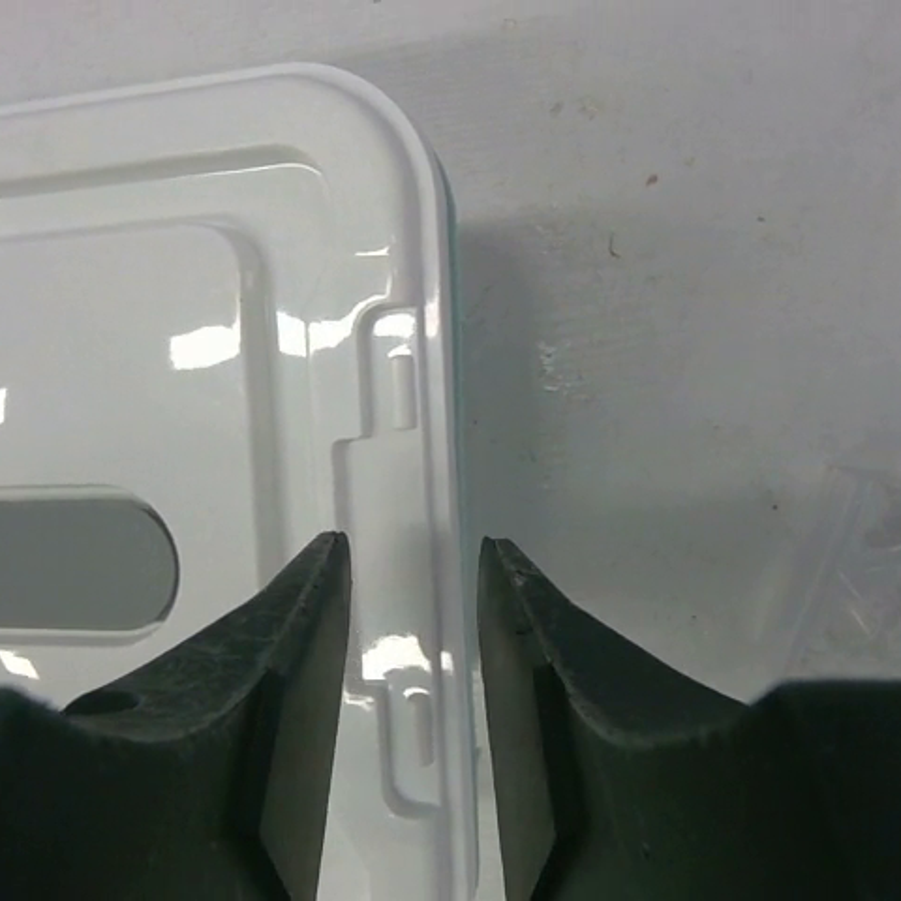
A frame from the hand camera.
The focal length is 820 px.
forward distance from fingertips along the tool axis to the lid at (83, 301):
0.063 m
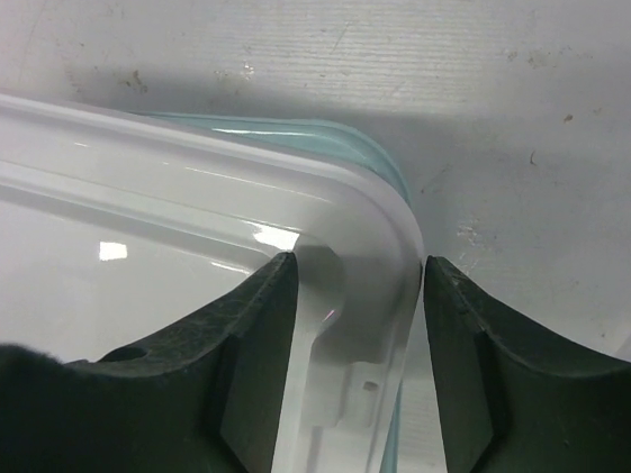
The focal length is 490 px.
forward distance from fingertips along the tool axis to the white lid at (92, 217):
0.026 m
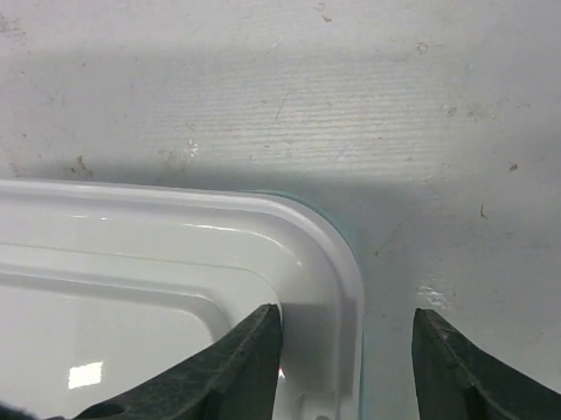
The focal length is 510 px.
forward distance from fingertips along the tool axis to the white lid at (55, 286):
0.023 m
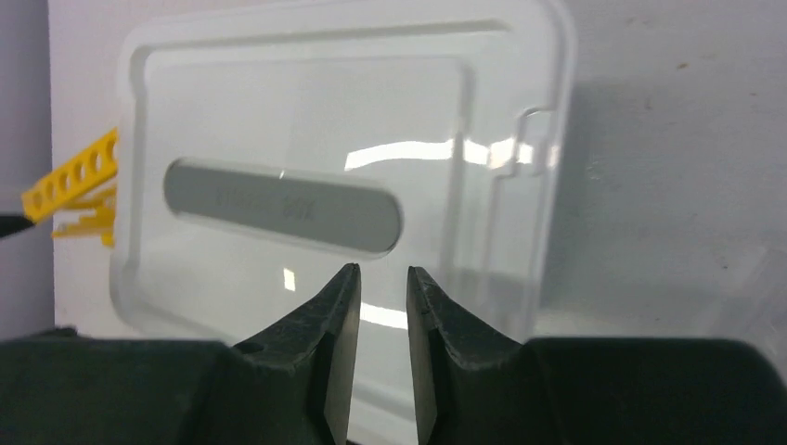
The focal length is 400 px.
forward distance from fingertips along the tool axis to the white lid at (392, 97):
0.077 m
